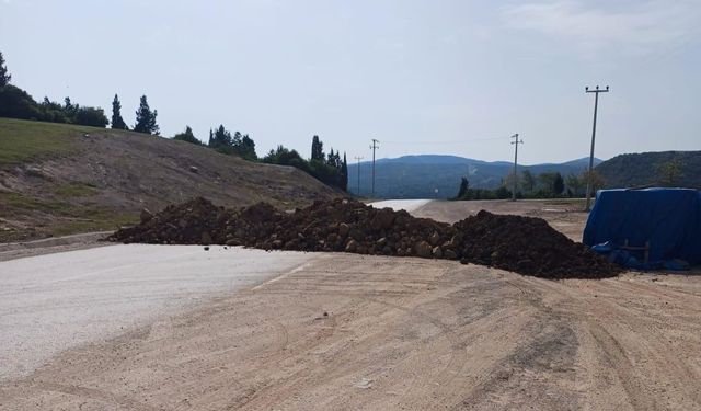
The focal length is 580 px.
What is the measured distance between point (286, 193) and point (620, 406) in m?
51.8

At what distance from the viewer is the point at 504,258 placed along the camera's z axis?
13719mm

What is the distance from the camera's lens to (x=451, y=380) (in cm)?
577

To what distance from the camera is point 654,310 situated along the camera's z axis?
942 cm

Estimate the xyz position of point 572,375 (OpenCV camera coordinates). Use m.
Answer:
(2.32, 1.77, 6.10)

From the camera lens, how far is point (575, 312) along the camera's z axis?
30.0 ft

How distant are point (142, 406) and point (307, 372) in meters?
1.65

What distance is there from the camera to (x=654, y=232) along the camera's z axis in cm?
1435

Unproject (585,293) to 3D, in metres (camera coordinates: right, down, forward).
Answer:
(4.38, 1.64, 10.90)

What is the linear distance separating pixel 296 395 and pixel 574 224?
2689 cm

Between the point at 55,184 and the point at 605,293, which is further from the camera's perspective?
the point at 55,184

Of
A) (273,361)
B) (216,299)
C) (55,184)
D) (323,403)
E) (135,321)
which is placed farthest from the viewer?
(55,184)

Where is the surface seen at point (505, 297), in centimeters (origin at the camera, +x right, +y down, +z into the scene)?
(270, 160, 1018)

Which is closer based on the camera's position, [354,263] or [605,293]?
[605,293]

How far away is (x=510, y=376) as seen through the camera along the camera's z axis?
598cm

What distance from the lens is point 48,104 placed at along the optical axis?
241 ft

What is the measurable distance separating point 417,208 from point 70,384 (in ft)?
135

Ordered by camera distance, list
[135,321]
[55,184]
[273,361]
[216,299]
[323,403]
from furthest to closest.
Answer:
[55,184] → [216,299] → [135,321] → [273,361] → [323,403]

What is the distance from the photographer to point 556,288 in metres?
11.3

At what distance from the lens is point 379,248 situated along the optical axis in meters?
16.2

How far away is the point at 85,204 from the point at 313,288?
822 inches

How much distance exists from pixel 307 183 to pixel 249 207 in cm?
4442

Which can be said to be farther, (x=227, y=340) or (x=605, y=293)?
(x=605, y=293)
